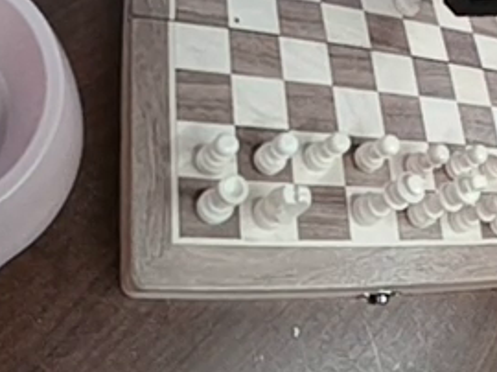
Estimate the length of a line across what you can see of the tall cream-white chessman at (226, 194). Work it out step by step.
Physical size ≈ 2.9 cm
Edge pixels: (201, 220), (241, 179)
Size in pixels = √((241 − 201)² + (220 − 179)²) = 57 px
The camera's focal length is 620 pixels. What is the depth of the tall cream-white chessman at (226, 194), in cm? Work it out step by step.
Depth = focal length × physical size / size in pixels = 620 × 2.9 / 57 = 31.5 cm
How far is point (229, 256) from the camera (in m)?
0.288
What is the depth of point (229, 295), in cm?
28.9
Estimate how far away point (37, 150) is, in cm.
25.6
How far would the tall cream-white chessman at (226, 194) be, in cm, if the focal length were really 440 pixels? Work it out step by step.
Depth = focal length × physical size / size in pixels = 440 × 2.9 / 57 = 22.4 cm
